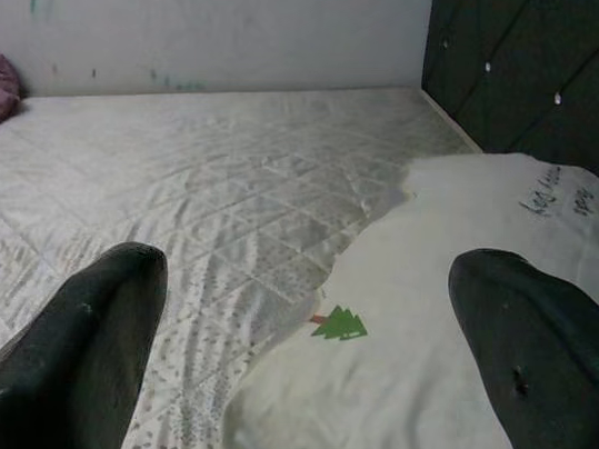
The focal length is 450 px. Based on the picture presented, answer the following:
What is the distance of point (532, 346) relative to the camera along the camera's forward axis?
7.2 centimetres

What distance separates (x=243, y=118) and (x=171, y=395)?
88.6 centimetres

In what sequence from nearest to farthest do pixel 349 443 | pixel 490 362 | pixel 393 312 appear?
pixel 490 362
pixel 349 443
pixel 393 312

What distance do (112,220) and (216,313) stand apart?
32.2 cm

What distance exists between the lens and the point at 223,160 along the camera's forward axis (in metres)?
1.007

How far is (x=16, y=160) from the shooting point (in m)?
1.015

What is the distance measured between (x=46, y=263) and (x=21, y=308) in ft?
0.335

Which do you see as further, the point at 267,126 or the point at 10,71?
the point at 10,71

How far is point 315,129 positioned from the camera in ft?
3.806

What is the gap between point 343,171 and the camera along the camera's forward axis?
95.7 centimetres

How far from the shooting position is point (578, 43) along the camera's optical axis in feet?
2.382

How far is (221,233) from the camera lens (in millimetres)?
759

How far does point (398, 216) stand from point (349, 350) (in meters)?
0.197

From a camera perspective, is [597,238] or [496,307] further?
[597,238]

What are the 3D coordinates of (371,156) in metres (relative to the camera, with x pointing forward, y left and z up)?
(1.020, -0.160, 0.150)

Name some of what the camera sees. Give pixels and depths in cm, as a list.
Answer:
- small green tree (340, 325): 40.2 cm

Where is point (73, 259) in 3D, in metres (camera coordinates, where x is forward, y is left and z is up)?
(0.698, 0.355, -0.055)

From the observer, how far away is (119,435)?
78mm
